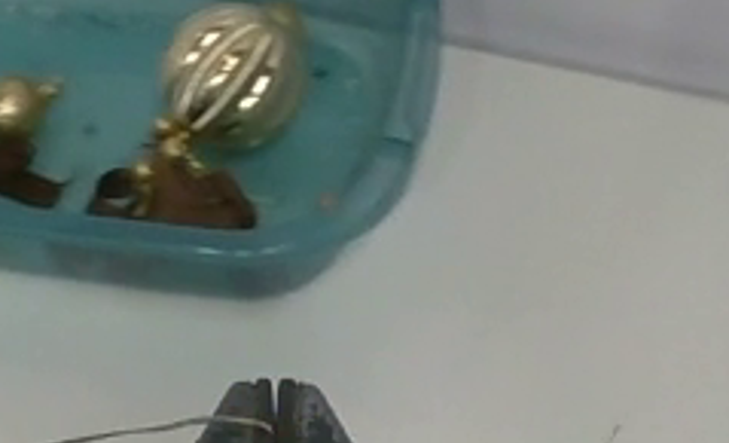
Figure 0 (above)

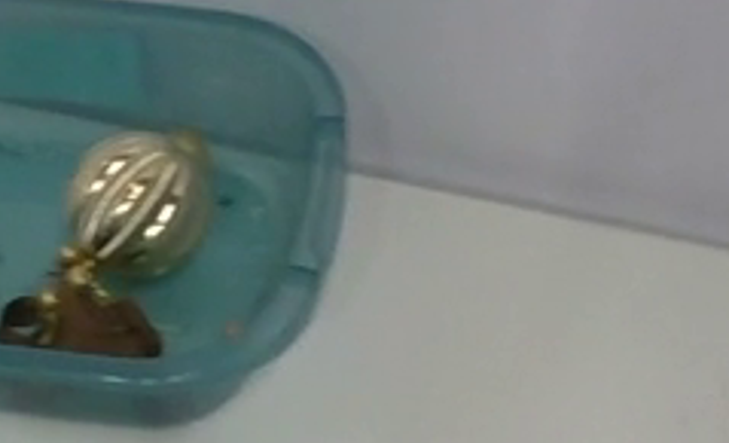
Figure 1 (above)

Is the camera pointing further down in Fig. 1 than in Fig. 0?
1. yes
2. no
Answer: 2
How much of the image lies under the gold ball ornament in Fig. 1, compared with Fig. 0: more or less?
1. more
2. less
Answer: 2
